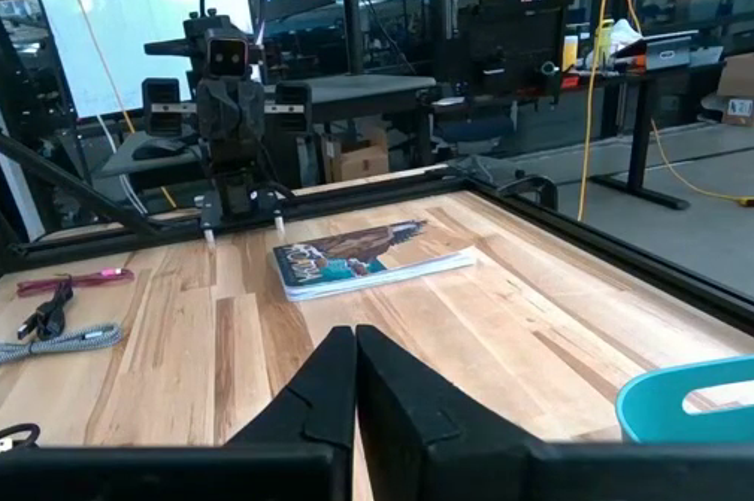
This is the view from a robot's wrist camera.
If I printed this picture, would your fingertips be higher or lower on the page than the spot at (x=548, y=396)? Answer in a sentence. The fingertips are higher in the picture.
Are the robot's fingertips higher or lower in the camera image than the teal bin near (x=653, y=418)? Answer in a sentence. The robot's fingertips are higher in the camera image.
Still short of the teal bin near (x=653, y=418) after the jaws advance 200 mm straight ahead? no
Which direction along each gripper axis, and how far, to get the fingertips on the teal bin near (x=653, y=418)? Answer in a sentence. The hand-frame displacement from the fingertips to the teal bin near (x=653, y=418) is 159 mm to the right, 102 mm down and 101 mm forward.
